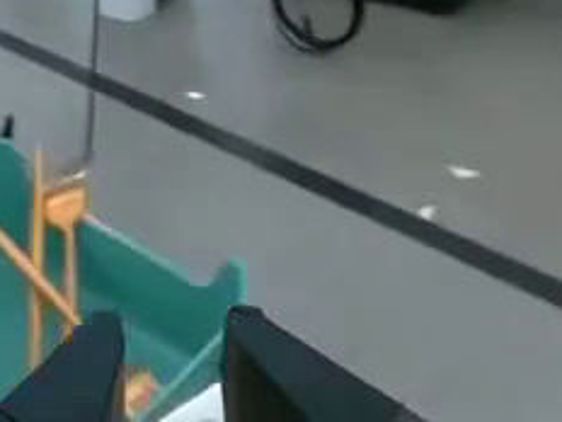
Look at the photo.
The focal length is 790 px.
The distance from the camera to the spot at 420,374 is 1.48 meters.
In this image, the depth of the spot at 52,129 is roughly 2.02 meters.
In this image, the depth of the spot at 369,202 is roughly 1.83 meters.
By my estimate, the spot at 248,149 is 1.97 meters from the camera.
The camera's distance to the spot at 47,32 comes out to 2.42 meters.
